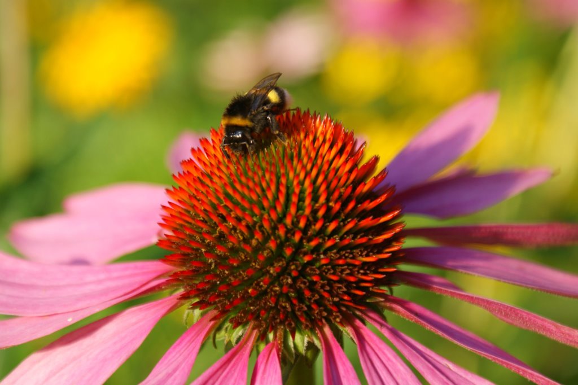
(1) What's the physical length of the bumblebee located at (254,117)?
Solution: About 1.5 centimeters
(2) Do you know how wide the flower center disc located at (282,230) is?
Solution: About 3.5 centimeters
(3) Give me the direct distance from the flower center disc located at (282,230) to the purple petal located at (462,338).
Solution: About 3.0 centimeters
